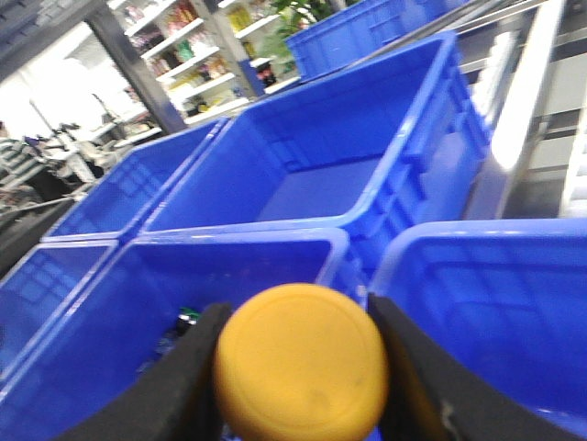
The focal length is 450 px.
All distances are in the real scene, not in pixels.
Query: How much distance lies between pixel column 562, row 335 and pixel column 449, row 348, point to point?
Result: 0.083 meters
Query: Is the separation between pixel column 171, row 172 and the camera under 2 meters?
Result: yes
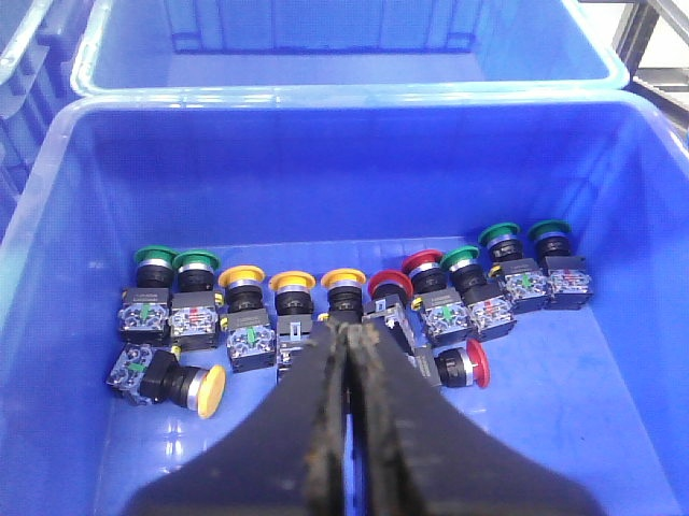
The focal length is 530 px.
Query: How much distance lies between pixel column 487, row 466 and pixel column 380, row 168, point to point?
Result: 0.372 meters
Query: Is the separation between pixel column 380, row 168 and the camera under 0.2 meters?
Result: no
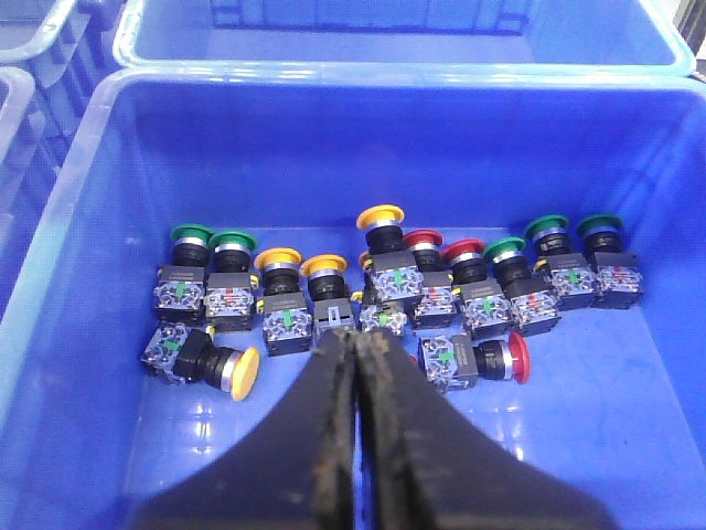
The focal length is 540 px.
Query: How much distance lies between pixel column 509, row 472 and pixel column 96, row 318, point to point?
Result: 0.302 meters
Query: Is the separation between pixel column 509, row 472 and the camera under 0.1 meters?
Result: yes
